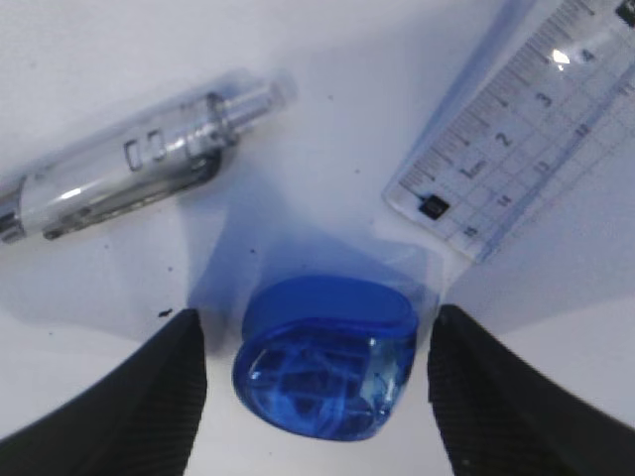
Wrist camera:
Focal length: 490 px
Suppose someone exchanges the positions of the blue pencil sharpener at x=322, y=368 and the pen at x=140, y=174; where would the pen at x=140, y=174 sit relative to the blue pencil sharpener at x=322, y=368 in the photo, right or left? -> right
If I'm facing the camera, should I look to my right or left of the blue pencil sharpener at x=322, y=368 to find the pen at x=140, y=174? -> right
